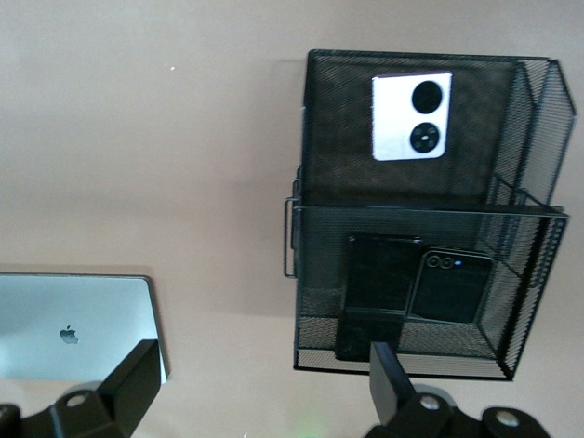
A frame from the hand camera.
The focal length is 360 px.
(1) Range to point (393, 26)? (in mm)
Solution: about 408 millimetres
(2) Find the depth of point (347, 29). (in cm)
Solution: about 41.1 centimetres
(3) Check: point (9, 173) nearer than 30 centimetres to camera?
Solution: no
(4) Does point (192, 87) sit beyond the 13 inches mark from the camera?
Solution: yes
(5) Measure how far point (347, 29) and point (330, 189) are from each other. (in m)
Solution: about 0.193 metres
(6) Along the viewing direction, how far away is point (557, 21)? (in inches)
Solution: about 15.6 inches
